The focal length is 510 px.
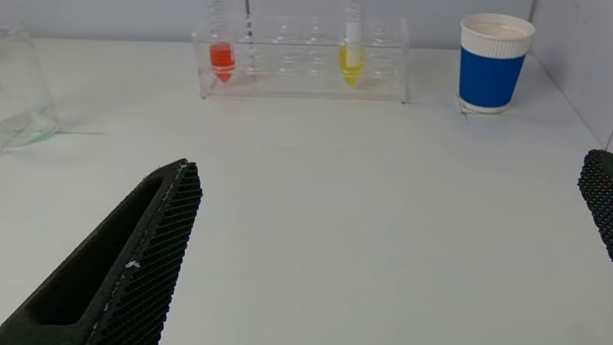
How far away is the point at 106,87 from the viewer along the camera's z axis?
0.62m

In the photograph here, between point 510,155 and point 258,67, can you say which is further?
point 258,67

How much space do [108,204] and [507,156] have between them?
0.37m

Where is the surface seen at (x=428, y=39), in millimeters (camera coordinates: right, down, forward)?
(178, -192, 727)

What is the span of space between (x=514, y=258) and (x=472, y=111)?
0.765 ft

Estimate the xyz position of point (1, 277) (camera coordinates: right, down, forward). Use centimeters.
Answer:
(-21.4, 7.4, 37.2)

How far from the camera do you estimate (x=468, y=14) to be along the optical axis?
0.70 m

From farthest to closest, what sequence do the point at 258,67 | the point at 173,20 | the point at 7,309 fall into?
1. the point at 173,20
2. the point at 258,67
3. the point at 7,309

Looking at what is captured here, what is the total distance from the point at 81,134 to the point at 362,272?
1.108 feet

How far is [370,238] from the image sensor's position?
39.1 centimetres

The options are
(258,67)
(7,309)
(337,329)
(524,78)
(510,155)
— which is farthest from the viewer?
(524,78)

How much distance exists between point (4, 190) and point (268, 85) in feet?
0.91

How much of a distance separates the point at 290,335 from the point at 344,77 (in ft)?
1.13

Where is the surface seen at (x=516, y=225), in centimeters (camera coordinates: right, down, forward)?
(17.1, 4.3, 39.7)

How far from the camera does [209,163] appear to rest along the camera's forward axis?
485 millimetres

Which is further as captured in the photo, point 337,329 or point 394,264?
point 394,264

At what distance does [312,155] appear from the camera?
0.49 m

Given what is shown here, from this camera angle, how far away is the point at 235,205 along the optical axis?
430mm

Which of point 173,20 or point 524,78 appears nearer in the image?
point 524,78

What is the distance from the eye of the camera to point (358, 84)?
578 millimetres

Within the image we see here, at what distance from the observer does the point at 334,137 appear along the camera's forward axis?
0.52m

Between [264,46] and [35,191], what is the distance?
28.6 centimetres

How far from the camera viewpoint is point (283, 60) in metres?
0.60
